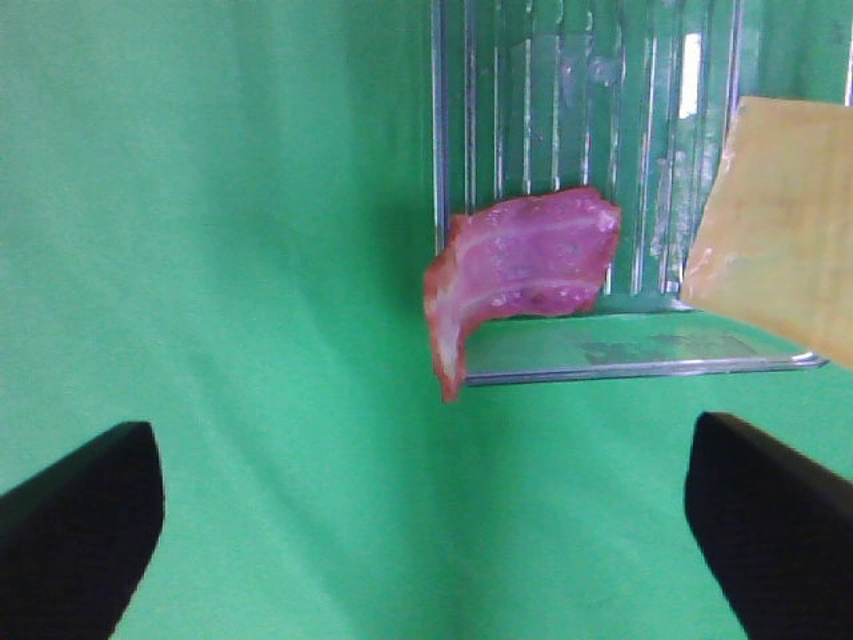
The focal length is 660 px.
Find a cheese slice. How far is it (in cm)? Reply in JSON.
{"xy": [771, 254], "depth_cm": 23.6}
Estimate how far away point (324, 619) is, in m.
0.283
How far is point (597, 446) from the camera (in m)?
0.277
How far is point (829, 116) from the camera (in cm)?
20.8
